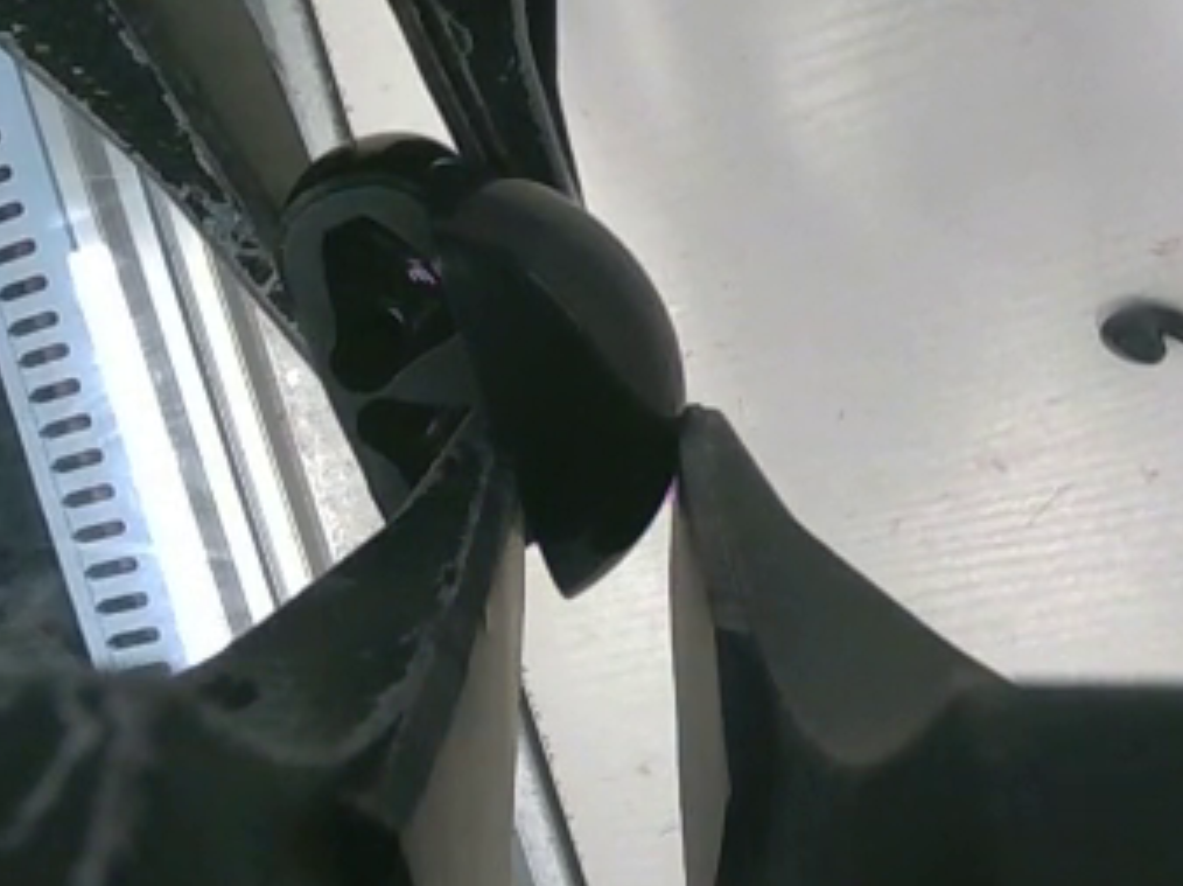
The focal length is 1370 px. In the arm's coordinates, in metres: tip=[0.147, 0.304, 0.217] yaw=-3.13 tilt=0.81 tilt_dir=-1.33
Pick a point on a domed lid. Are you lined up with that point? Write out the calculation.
Domed lid: at (568, 341)
Going straight down, the gripper lands at: (601, 433)
Error right in the image ~ 0.001 m
Error up in the image ~ 0.013 m
Image right, in the arm's axes = (cos(yaw), sin(yaw)) = (cos(-3.13), sin(-3.13)) = (-1.000, -0.012)
Image up, in the arm's axes = (-sin(yaw), cos(yaw)) = (0.012, -1.000)
Move = error right * image right + error up * image up = 0.001 * (-1.000, -0.012) + 0.013 * (0.012, -1.000) = (-0.001, -0.013) m
Goal = tip + move = (0.147, 0.304) + (-0.001, -0.013) = (0.146, 0.291) m
Distance to move = sqrt((-0.001)**2 + (-0.013)**2) = 0.013 m
Lined up (within 0.02 m)? 0.013 < 0.02, so yes
